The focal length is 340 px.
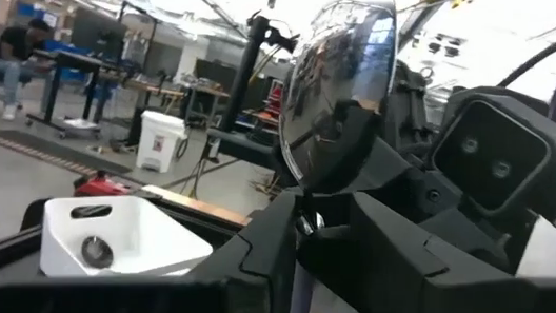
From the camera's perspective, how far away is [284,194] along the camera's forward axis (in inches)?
4.00

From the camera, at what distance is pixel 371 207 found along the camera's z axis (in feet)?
0.299

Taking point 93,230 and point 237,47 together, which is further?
point 237,47

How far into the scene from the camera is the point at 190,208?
74.6 centimetres

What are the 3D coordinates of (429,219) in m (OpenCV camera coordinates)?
(0.072, 0.030, 0.159)

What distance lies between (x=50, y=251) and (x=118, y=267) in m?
0.085

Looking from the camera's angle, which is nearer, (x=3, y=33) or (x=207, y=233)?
(x=207, y=233)

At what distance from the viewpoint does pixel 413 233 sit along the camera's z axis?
0.243ft

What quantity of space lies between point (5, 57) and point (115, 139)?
1473 millimetres

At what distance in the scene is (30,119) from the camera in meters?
4.115

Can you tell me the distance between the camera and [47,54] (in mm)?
3865

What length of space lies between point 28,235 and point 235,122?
2.434ft

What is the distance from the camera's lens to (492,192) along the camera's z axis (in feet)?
0.533

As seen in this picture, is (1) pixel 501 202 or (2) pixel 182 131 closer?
(1) pixel 501 202

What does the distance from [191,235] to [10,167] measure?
3122 millimetres

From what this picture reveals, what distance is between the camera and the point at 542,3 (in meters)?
3.221

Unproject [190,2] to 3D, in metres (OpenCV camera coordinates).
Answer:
(-1.259, -2.210, 4.872)
